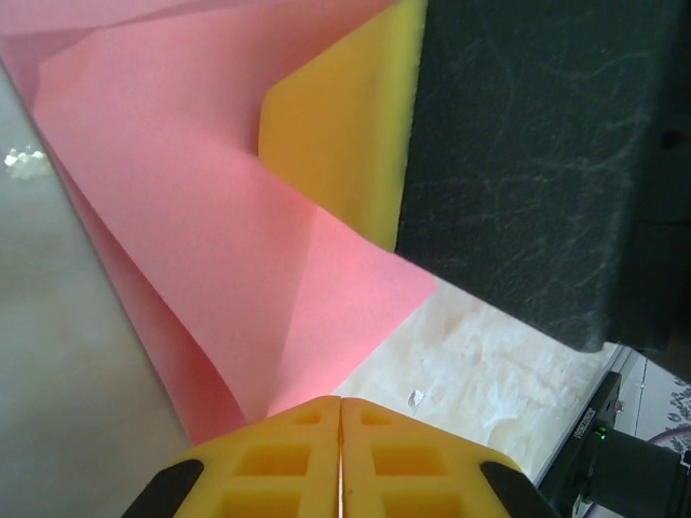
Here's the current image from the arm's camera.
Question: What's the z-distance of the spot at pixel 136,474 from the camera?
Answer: 8.3 cm

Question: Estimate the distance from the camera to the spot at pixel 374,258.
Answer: 12.5 cm

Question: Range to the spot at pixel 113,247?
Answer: 7.3 cm

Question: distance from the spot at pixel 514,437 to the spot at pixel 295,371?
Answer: 19.0 cm

